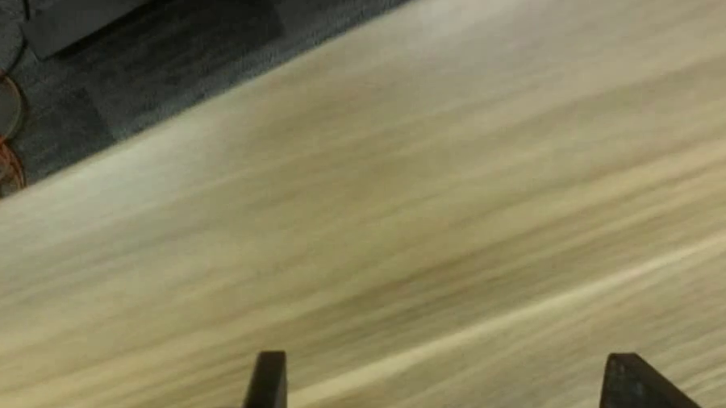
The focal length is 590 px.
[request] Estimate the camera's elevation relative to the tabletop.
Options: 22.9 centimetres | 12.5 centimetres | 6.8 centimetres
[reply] 22.9 centimetres
